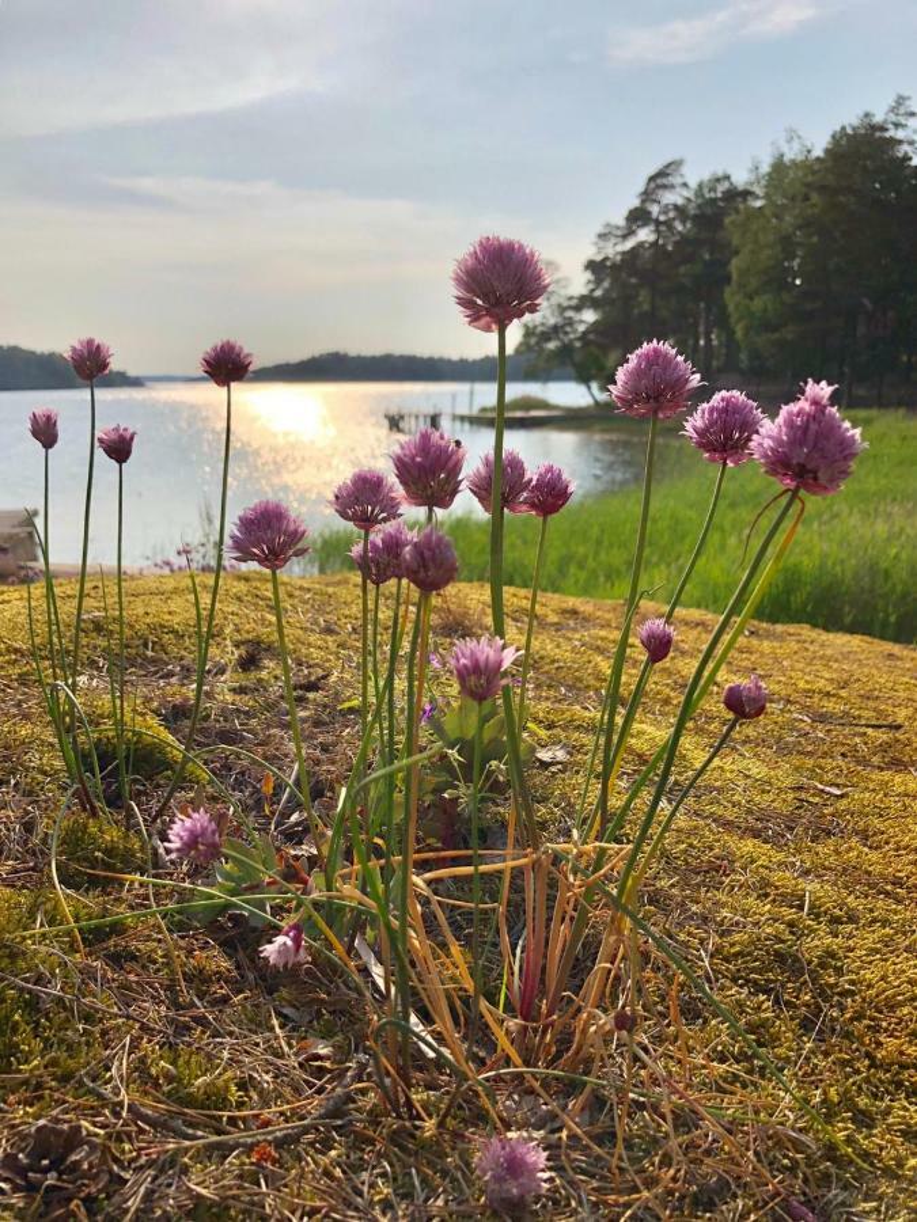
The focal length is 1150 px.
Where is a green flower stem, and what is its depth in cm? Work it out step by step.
Location: (499, 600)
Opposite edges: (499, 327), (531, 841)
Size in pixels = √((531 - 499)² + (841 - 327)²) = 515 px
True size ≈ 15.7 cm
Depth = focal length × true size / size in pixels = 1150 × 15.7 / 515 = 35.1 cm
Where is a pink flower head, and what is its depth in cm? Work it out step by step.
Location: (808, 443)
Opposite edges: (798, 488), (823, 382)
Size in pixels = √((823 - 798)² + (488 - 382)²) = 109 px
True size ≈ 3.0 cm
Depth = focal length × true size / size in pixels = 1150 × 3.0 / 109 = 31.7 cm
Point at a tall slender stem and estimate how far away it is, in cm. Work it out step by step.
Location: (209, 611)
Opposite edges: (165, 807), (230, 383)
Size in pixels = √((230 - 165)² + (807 - 383)²) = 429 px
True size ≈ 17.0 cm
Depth = focal length × true size / size in pixels = 1150 × 17.0 / 429 = 45.6 cm
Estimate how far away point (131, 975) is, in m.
0.389
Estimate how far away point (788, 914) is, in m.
0.446
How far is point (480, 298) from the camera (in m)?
0.340
